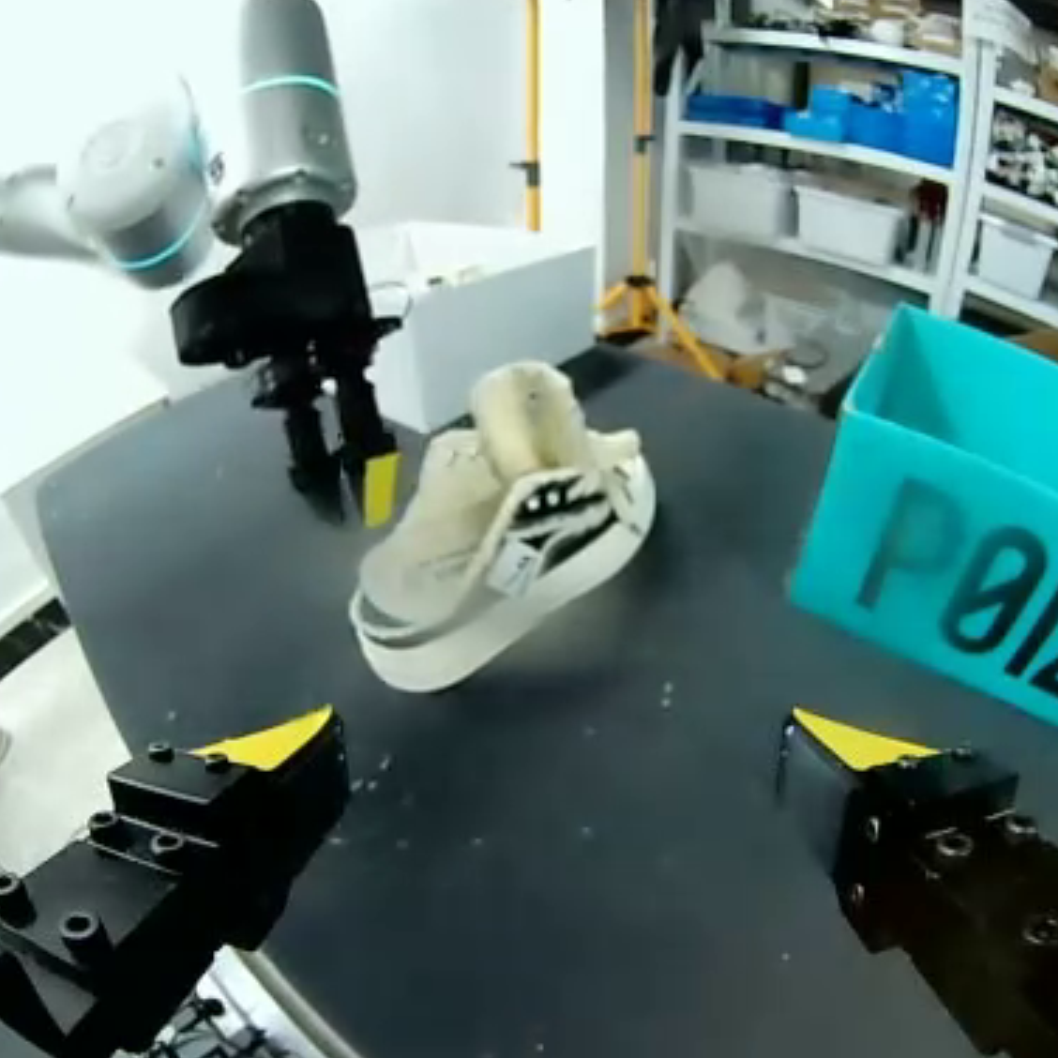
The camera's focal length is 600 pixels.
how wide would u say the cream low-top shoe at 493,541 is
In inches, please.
About 4.9 in across.

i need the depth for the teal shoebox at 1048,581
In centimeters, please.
26.2 cm.

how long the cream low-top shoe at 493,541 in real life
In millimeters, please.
around 206 mm

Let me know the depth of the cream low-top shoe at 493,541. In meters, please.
0.343 m.

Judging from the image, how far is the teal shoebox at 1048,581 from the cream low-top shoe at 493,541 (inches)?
Estimated: 13.1 in.

